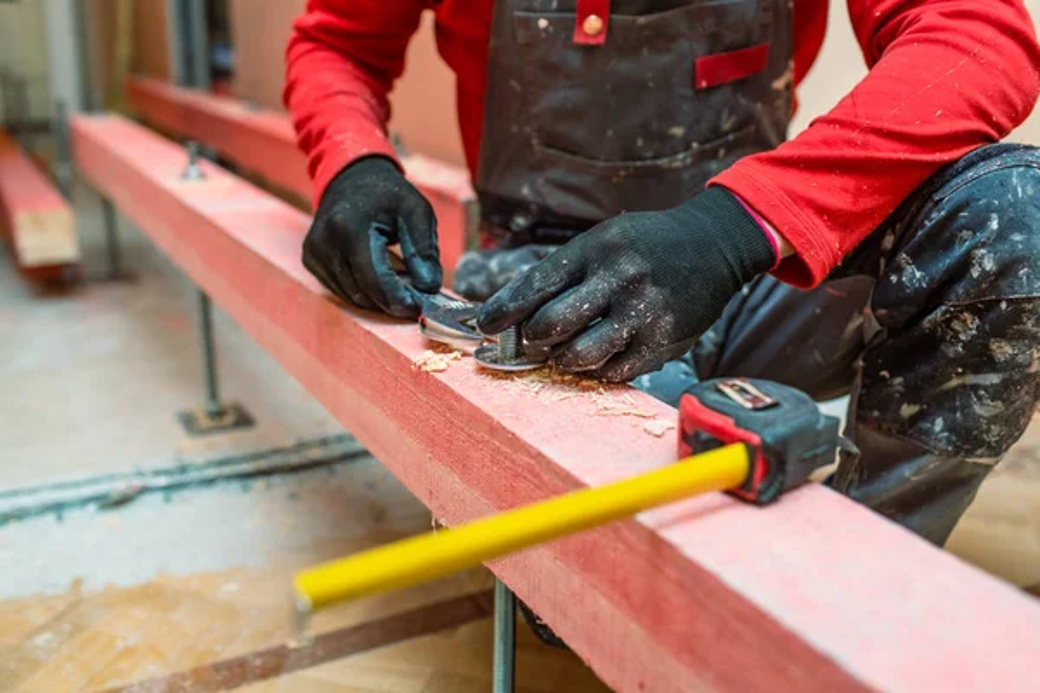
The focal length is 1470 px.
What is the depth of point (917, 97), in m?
1.03
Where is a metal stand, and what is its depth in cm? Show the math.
Location: (214, 406)
Endpoints: (201, 290), (215, 432)
Size in the image = sqrt((215 - 201)^2 + (432 - 290)^2) = 143 px
Real size ≈ 17.0 cm
Depth = focal length * real size / size in the image = 1470 * 17.0 / 143 = 174.8 cm
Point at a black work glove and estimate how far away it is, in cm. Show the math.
Location: (637, 288)
Endpoints: (487, 333), (765, 236)
Size in the image = sqrt((765 - 487)^2 + (333 - 236)^2) = 294 px
Real size ≈ 18.9 cm
Depth = focal length * real size / size in the image = 1470 * 18.9 / 294 = 94.5 cm
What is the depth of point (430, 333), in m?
1.03
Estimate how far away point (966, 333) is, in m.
1.02
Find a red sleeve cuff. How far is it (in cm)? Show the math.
Location: (786, 226)
Endpoints: (734, 167), (825, 278)
Size in the image = sqrt((825 - 734)^2 + (278 - 167)^2) = 144 px
Real size ≈ 9.7 cm
Depth = focal length * real size / size in the image = 1470 * 9.7 / 144 = 99.0 cm
